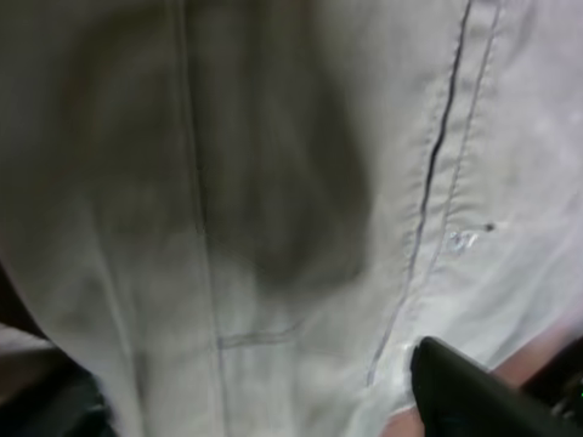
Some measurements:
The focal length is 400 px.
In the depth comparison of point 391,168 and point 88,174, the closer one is point 88,174.
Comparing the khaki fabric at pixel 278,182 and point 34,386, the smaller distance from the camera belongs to point 34,386.
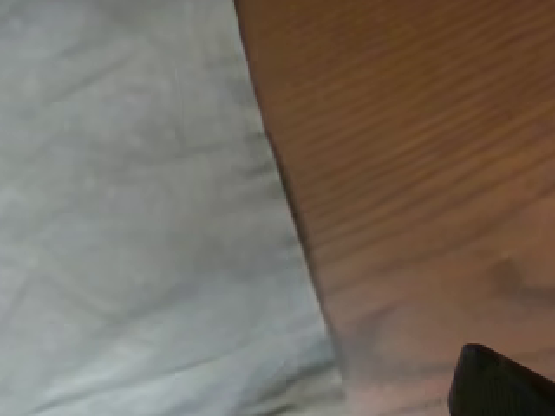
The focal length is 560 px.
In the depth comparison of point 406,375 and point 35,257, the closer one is point 35,257.
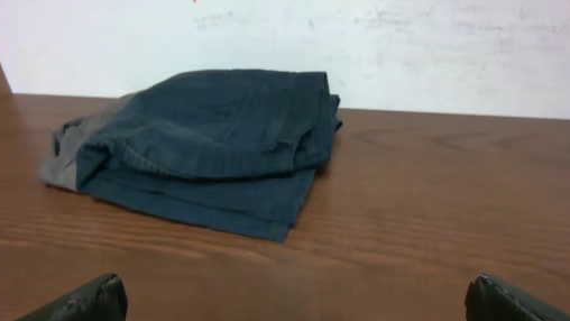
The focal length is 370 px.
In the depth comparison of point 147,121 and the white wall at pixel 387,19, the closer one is point 147,121.
